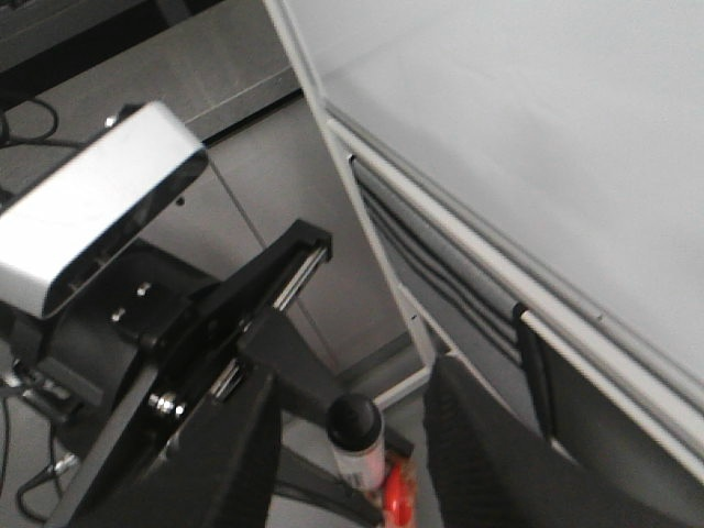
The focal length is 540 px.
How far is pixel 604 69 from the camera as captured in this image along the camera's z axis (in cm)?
24.2

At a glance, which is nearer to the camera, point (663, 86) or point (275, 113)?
point (663, 86)

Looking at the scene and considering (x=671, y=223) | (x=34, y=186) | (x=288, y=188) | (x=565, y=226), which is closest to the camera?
(x=34, y=186)

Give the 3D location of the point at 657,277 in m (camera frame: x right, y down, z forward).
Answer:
(0.158, 0.013, 0.286)

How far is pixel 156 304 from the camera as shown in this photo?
185mm

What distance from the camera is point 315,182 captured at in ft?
3.25

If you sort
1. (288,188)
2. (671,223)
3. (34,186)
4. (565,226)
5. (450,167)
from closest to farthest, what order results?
(34,186)
(671,223)
(565,226)
(450,167)
(288,188)

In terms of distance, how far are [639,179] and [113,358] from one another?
0.788ft

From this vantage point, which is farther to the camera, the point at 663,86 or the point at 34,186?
the point at 663,86

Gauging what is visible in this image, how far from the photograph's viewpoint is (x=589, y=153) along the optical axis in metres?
0.28

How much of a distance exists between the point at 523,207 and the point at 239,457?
33.4 centimetres

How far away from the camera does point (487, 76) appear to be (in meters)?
0.33

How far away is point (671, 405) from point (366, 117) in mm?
406

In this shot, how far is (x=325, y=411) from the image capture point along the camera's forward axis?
0.18 m

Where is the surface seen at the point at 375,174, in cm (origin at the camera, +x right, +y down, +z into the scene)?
(2.6, -10.5, 71.9)

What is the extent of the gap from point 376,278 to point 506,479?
111.2cm

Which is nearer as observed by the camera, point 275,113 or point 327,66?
point 327,66

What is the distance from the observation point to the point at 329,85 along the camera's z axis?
2.208ft

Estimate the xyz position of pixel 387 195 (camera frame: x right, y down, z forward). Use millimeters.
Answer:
(41, -76, 716)

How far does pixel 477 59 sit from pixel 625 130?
113mm

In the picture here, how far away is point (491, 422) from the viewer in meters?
0.09

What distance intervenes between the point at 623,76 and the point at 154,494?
24.2 cm

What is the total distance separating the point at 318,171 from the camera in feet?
3.21
